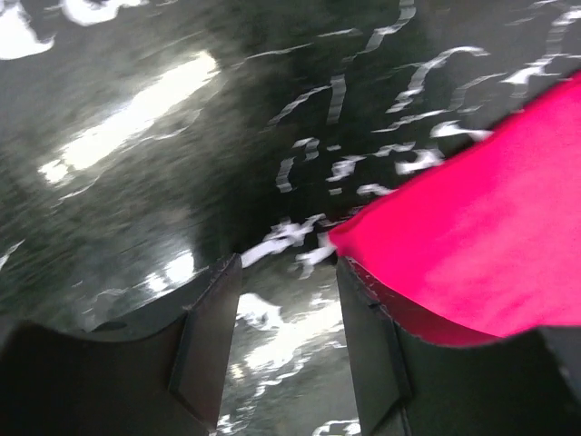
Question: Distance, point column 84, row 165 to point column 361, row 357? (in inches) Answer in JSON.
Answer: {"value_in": 4.7}

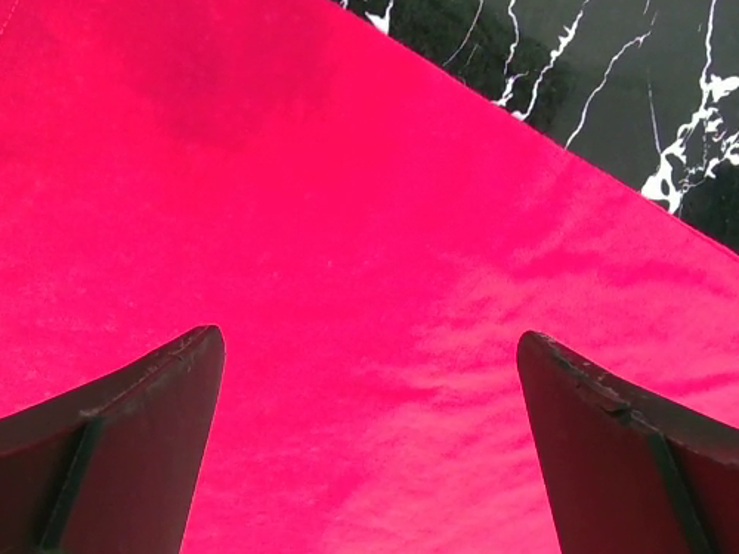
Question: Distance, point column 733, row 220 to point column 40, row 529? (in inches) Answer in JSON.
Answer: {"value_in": 12.7}

